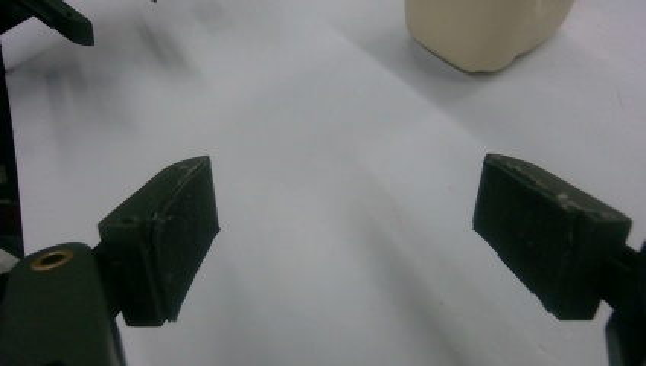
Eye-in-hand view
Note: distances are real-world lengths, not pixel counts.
Pixel (506, 232) and pixel (204, 296): distance?
5.8 inches
Has pixel (204, 296) got more than 13 inches of space between it and the camera?
no
how far away is pixel (535, 180) from pixel (340, 261)
4.2 inches
For this image, determine the depth of pixel (453, 86).
8.4 inches
Work out how far pixel (482, 336) is from the camera's viewpoint.
5.4 inches
For this image, is the camera closer to pixel (502, 226) or not, when compared with pixel (340, 261)?
yes
